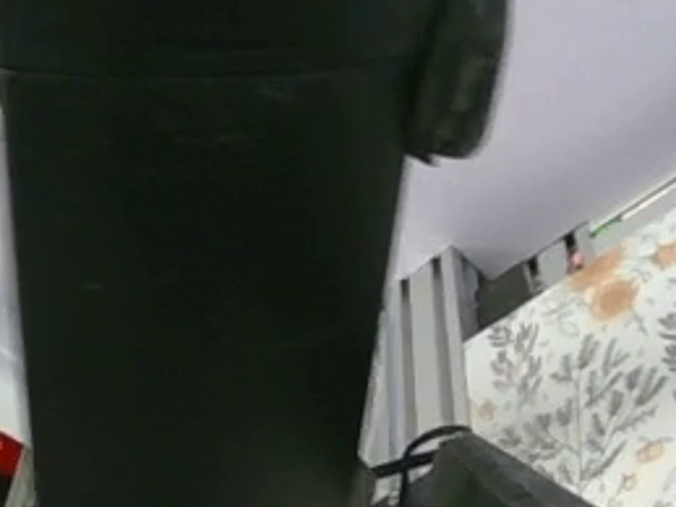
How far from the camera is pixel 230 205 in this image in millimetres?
102

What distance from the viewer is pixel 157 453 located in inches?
4.62

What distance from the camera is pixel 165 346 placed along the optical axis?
0.361 ft

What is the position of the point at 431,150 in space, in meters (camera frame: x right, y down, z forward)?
(0.008, -0.009, 0.106)

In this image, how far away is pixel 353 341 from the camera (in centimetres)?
11.7

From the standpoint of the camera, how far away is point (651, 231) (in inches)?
27.51

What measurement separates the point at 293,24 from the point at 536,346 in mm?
624

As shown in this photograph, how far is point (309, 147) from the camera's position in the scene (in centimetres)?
10.0

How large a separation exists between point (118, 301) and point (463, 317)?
27.00 inches

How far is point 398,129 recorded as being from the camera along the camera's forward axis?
0.105 metres

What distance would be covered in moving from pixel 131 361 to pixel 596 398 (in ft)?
1.811

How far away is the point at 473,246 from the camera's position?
2.758ft

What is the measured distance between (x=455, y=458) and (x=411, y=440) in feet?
1.951

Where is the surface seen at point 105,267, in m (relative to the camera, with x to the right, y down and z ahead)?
(-0.022, 0.001, 0.105)

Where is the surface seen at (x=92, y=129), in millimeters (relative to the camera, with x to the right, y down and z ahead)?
(-21, -11, 96)

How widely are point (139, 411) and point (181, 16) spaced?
0.043 metres

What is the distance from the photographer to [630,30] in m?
0.740
